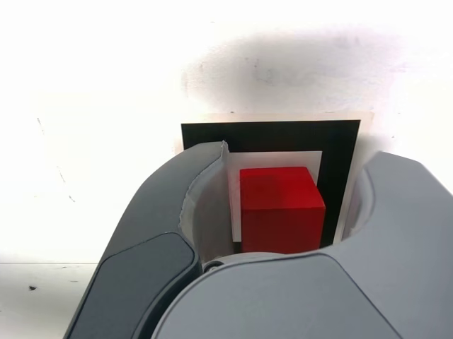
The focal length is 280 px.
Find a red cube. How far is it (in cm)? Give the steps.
Location: (282, 204)
Endpoints: (241, 211), (324, 209)
Size in the image = sqrt((324 - 241)^2 + (211 - 209)^2) = 83 px
True size ≈ 3.9 cm
Distance = focal length * true size / size in the image = 280 * 3.9 / 83 = 13.2 cm
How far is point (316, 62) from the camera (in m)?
0.14
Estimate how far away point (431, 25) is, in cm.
12.6
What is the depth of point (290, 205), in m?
0.13
